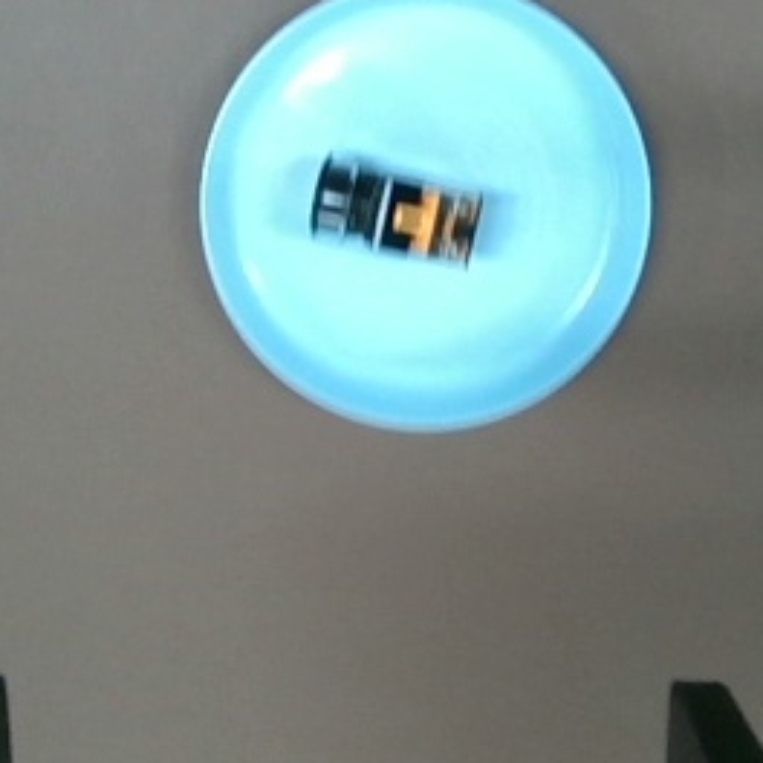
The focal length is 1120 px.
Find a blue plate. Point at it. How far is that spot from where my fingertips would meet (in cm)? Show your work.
Where the fingertips would meet: pixel (337, 742), depth ≈ 16.4 cm
Blue plate: pixel (446, 82), depth ≈ 46.3 cm
Ahead = object depth - fingertip depth = 46.3 - 16.4 = 29.9 cm
Right of the fingertips ≈ 2.6 cm
Down from the fingertips ≈ -16.0 cm
Straight-line distance = √(ahead² + right² + down²) = √(29.9² + 2.6² + (-16.0)²) = 34.0 cm
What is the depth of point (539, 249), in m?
0.479
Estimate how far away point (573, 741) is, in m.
0.536
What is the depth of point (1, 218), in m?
0.487
